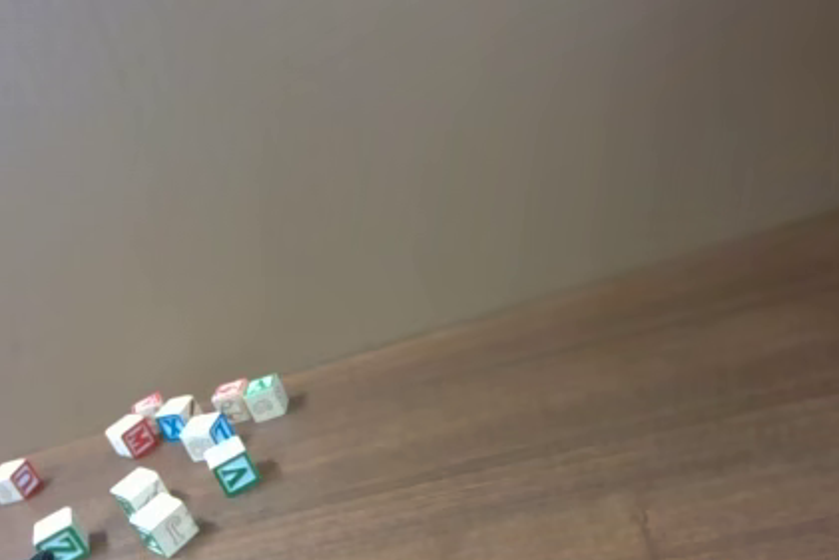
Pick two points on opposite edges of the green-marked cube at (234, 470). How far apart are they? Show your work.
Real span ≈ 4.1 cm
Edge pixels: (219, 444), (245, 489)
Span in the image = √((245 − 219)² + (489 − 444)²) = 52 px
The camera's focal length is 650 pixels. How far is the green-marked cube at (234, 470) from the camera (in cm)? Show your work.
Distance = focal length × real span / span in the image = 650 × 4.1 / 52 = 51.2 cm
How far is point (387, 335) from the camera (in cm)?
65.8
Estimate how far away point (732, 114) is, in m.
0.548
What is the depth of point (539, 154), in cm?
57.2
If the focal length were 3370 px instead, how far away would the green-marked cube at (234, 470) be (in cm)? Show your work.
Distance = focal length × real span / span in the image = 3370 × 4.1 / 52 = 265.7 cm
